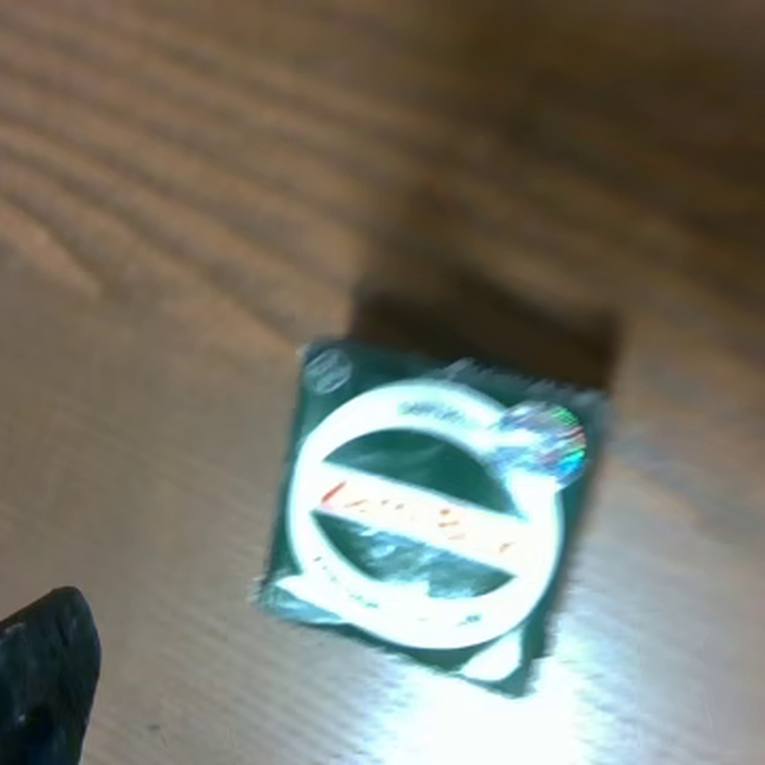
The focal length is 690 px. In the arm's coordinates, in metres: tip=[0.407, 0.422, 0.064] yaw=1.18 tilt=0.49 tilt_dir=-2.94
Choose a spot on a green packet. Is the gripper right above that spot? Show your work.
Green packet: at (443, 449)
Spot straight below the gripper: (488, 548)
Error right in the picture ≈ -0.009 m
Error up in the picture ≈ 0.019 m
Picture right, in the arm's axes = (cos(yaw), sin(yaw)) = (cos(1.18), sin(1.18)) = (0.381, 0.925)
Picture up, in the arm's axes = (-sin(yaw), cos(yaw)) = (-0.925, 0.381)
Move = error right × picture right + error up × picture up = -0.009 × (0.381, 0.925) + 0.019 × (-0.925, 0.381) = (-0.021, -0.001) m
Goal = tip + move = (0.407, 0.422) + (-0.021, -0.001) = (0.386, 0.421) m
Length of the move = √((-0.021)² + (-0.001)²) = 0.021 m
Lined up (within 0.02 m)? 0.021 ≥ 0.02, so no
